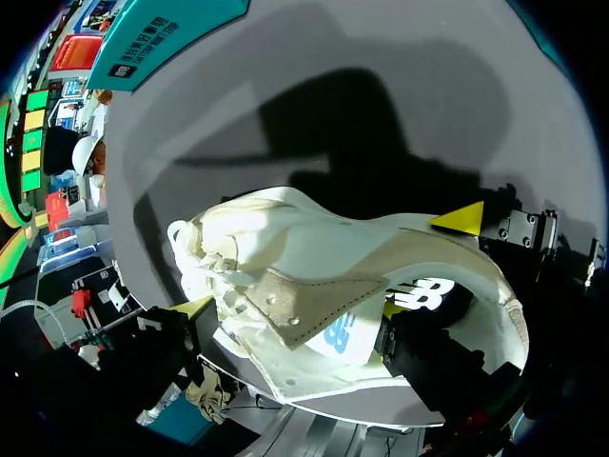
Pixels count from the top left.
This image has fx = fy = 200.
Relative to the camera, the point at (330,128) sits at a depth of 14.9cm.
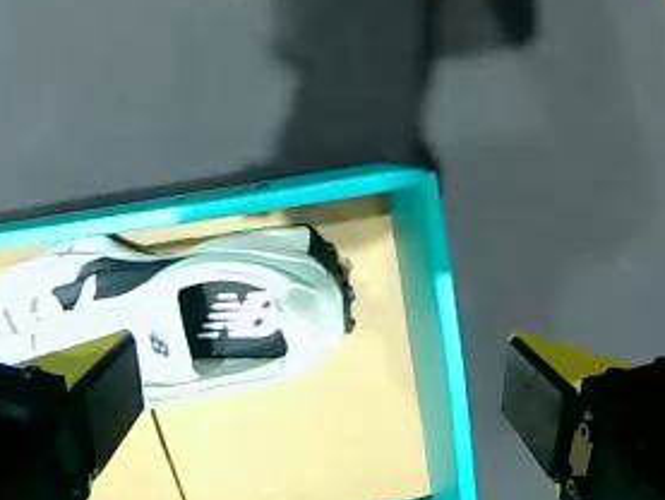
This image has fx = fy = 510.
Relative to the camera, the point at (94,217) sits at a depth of 23.0cm.
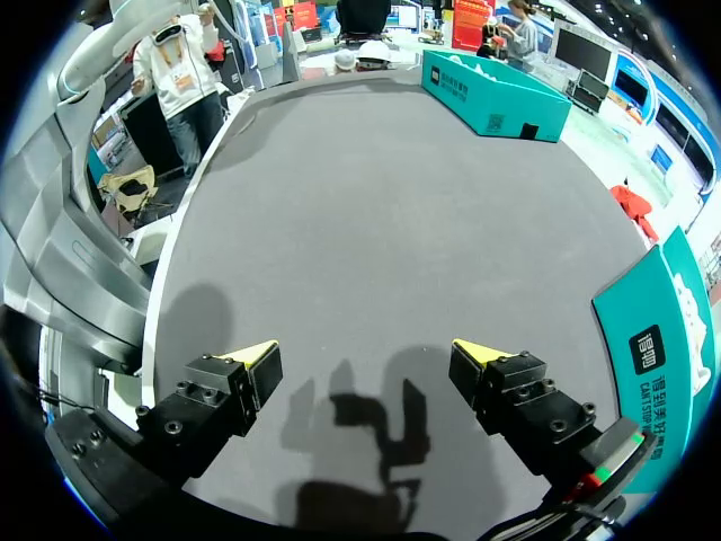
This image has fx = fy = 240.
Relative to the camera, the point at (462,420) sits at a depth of 17.5cm.
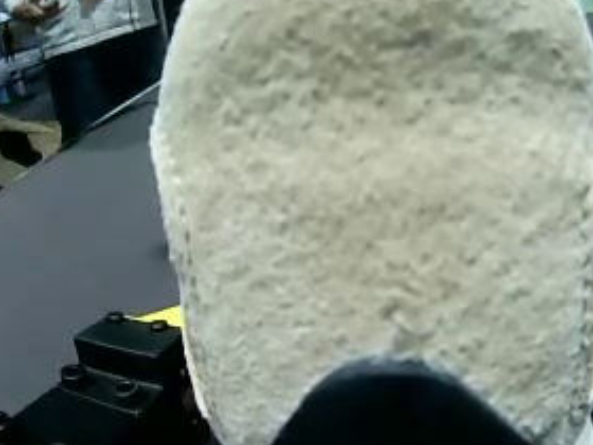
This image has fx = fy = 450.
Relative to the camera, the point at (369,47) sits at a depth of 5.0cm.
